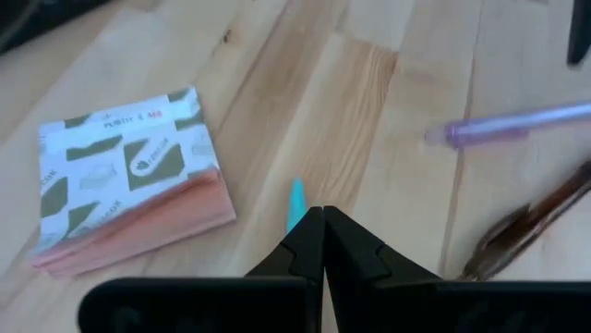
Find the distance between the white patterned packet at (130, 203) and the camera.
Approx. 126 millimetres.
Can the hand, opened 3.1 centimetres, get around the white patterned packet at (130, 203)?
No.
